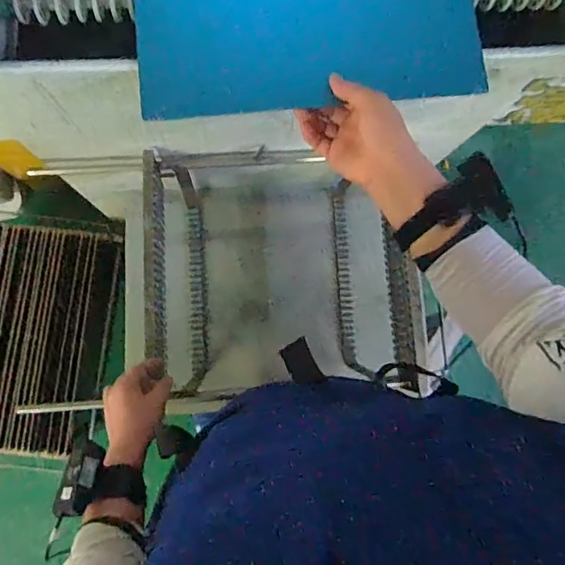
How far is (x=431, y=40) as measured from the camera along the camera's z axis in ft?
1.838

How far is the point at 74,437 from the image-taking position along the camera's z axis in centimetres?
113.8

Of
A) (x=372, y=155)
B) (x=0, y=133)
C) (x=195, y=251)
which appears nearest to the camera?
(x=372, y=155)

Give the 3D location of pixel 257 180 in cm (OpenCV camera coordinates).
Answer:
(-5.3, -21.3, 99.9)

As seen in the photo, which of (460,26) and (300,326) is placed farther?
(300,326)

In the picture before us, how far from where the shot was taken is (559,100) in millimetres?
671

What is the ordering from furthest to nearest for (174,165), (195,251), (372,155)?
1. (195,251)
2. (174,165)
3. (372,155)

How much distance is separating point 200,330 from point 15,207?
0.805 meters

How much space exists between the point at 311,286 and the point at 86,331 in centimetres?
56.5

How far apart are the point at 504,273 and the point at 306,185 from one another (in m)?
0.606

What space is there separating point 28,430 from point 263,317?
2.021ft

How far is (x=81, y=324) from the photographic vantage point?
116.1 cm

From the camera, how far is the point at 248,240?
1016mm

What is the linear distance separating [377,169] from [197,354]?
1.974ft

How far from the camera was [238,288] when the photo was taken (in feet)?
3.310

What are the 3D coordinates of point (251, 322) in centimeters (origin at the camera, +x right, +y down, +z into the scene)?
(-6.6, 8.0, 100.9)

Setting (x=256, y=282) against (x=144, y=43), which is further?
(x=256, y=282)

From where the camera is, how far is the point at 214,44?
0.550 metres

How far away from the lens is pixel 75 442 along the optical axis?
1.143 meters

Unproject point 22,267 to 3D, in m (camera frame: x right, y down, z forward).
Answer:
(-0.623, -0.036, 1.131)

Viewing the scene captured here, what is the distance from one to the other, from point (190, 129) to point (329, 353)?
51.4 cm

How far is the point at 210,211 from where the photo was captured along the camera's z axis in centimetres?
99.4

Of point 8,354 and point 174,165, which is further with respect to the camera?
point 8,354
